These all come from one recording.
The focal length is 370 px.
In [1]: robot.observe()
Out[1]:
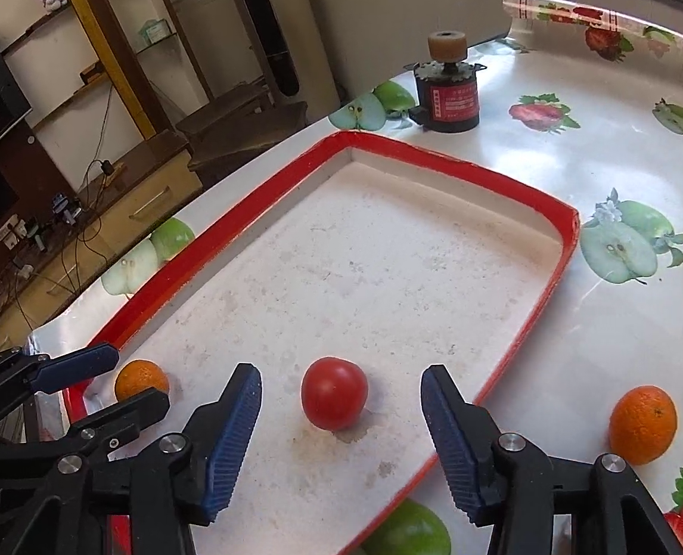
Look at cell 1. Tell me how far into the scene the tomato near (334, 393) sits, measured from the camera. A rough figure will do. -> It's 6 in away.
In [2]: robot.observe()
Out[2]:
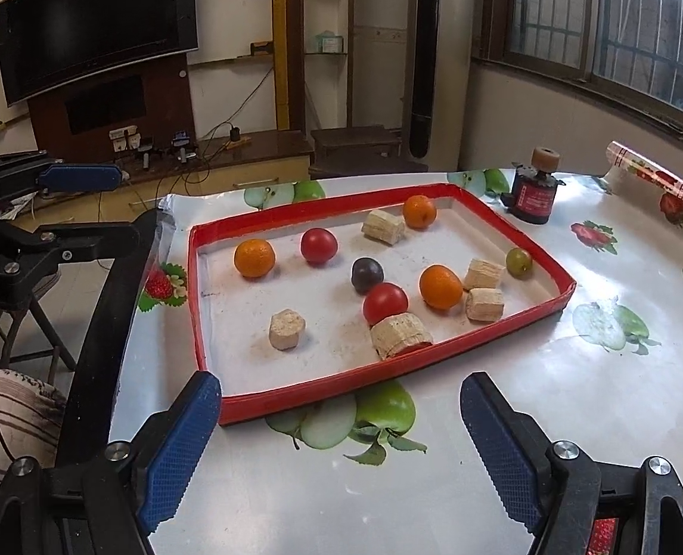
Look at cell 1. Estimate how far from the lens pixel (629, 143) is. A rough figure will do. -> It's roughly 10 in from the lens.
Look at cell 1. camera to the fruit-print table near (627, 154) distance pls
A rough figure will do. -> I'd estimate 9 in.
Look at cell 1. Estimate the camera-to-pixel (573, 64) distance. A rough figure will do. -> It's roughly 14 in from the lens.
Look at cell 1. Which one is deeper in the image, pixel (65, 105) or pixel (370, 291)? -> pixel (65, 105)
